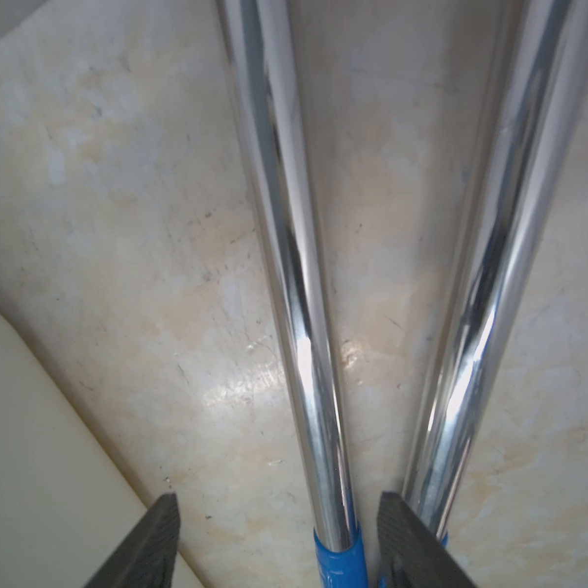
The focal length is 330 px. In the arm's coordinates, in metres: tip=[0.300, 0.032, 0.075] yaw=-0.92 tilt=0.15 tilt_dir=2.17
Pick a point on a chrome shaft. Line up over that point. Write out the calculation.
Chrome shaft: at (550, 33)
Going straight down, the gripper lands at: (299, 396)
Offset right in the image ≈ 0.056 m
Offset up in the image ≈ 0.108 m
Image right, in the arm's axes = (cos(yaw), sin(yaw)) = (cos(-0.92), sin(-0.92)) = (0.606, -0.796)
Image up, in the arm's axes = (-sin(yaw), cos(yaw)) = (0.796, 0.606)
Move = offset right × image right + offset up × image up = 0.056 × (0.606, -0.796) + 0.108 × (0.796, 0.606) = (0.120, 0.021) m
Target = tip + move = (0.300, 0.032) + (0.120, 0.021) = (0.420, 0.053) m
Distance to move = √(0.120² + 0.021²) = 0.122 m
Lined up before moving (within 0.02 m)? 0.122 ≥ 0.02, so no
